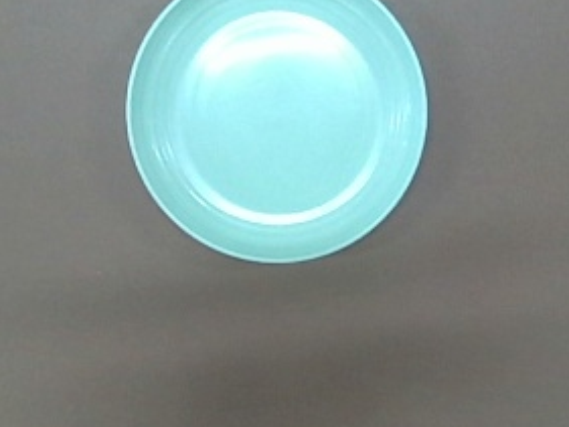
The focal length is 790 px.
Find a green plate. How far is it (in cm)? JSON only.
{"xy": [278, 114], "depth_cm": 53.3}
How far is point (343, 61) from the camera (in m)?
0.527
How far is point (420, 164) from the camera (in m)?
0.544
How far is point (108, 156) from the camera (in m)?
0.543
